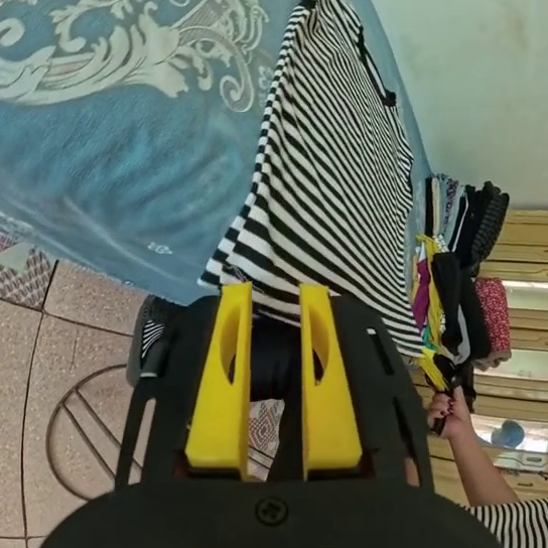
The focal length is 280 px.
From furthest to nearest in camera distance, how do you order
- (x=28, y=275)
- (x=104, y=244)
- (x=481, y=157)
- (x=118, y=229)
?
(x=481, y=157) > (x=28, y=275) > (x=104, y=244) > (x=118, y=229)

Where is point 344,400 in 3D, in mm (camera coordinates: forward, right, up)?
(72, 20, -35)

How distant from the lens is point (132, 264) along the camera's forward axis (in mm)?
273

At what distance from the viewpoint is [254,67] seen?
0.216 meters

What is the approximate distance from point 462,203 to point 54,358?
1.462 m

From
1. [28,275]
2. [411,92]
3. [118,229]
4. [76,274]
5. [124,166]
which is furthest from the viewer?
[411,92]

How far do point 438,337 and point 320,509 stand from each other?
2.607 feet

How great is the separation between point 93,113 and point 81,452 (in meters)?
0.739

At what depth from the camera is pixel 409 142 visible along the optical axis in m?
0.834

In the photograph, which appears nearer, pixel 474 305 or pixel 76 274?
pixel 76 274

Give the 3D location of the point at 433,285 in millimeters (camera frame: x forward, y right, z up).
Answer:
(757, 472, -27)

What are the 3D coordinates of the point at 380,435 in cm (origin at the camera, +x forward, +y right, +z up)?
(6.2, 2.8, -4.1)

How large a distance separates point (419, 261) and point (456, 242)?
1.187 ft

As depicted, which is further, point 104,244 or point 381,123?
point 381,123

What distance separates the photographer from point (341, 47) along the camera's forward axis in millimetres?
377

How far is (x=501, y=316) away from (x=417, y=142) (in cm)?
76.4

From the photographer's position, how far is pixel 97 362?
1.868ft

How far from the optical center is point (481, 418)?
1.029 metres

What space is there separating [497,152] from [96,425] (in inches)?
69.45

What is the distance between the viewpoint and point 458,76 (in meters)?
0.741

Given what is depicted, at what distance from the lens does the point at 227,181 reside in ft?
0.611

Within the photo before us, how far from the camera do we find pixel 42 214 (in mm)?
160

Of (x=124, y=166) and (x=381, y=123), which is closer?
(x=124, y=166)
